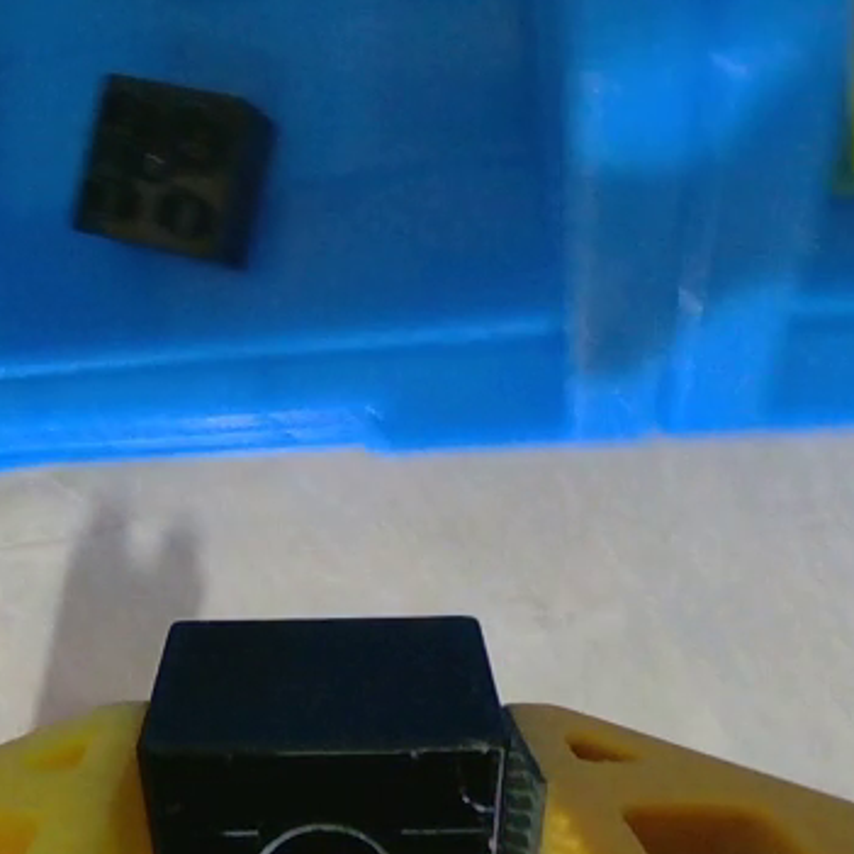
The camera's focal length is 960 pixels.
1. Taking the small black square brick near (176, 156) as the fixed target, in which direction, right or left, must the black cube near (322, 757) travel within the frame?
Left.
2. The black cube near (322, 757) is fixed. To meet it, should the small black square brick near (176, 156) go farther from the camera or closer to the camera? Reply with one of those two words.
Closer.
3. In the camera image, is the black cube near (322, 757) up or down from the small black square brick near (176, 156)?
Down.
